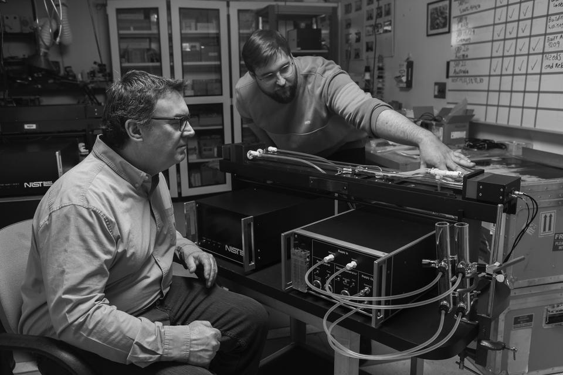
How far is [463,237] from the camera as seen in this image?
0.96 meters

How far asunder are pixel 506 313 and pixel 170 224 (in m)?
1.41

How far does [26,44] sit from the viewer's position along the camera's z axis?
4059 mm

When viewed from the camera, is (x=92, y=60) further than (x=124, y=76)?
Yes

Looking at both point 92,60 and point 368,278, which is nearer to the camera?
point 368,278

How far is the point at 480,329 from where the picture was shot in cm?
102

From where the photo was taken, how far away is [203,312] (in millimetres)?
1365

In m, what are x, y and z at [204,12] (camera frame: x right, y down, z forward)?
(-0.75, -1.72, 4.42)

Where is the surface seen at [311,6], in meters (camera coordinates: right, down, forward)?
(0.27, -1.64, 4.07)

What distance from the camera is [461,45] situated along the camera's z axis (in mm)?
2801

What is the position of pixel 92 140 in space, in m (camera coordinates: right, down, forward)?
(-1.03, -0.25, 2.46)

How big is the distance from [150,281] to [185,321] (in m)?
0.19

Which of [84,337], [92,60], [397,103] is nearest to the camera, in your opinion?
[84,337]

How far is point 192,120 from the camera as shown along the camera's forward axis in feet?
15.0

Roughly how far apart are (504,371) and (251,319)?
4.19ft

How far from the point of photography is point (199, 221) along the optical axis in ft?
5.06

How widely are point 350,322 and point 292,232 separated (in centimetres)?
27

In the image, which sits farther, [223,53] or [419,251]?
[223,53]

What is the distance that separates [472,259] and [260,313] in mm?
638

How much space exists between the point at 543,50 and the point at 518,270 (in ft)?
3.75

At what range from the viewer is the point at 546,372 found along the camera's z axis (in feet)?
6.49

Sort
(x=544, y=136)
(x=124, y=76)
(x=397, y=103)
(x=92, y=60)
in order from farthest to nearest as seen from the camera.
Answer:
(x=92, y=60)
(x=397, y=103)
(x=544, y=136)
(x=124, y=76)

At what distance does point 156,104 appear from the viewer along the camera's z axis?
119cm
